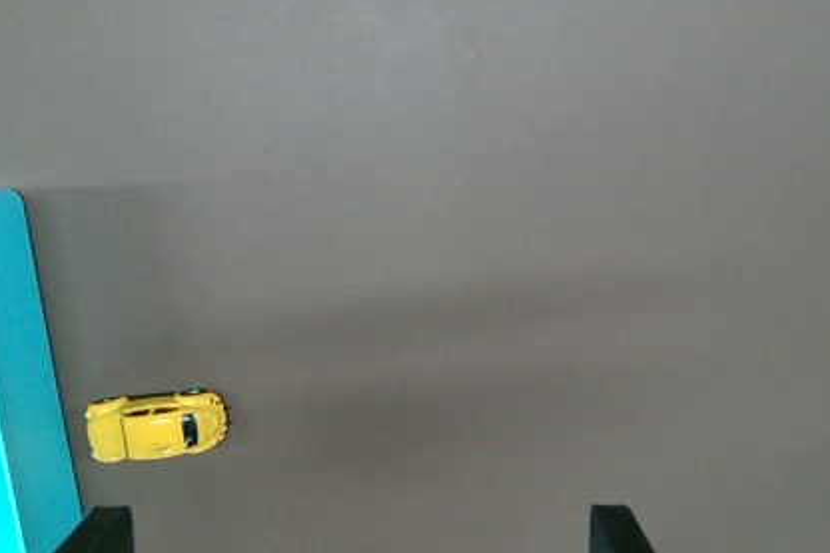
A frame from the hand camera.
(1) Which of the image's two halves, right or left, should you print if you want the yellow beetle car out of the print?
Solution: right
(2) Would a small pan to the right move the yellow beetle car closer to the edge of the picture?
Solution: yes
